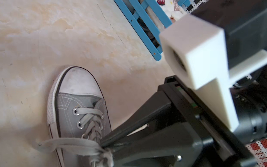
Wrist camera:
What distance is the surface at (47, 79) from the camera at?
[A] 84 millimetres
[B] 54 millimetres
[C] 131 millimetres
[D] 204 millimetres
D
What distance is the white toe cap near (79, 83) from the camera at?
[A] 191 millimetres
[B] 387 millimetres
A
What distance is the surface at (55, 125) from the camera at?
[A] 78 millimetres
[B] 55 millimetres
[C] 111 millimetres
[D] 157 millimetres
D
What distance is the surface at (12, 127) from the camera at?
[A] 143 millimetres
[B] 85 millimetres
A
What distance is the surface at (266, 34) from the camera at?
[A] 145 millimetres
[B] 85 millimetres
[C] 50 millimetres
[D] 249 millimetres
B
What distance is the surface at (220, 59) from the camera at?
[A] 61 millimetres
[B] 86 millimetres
B
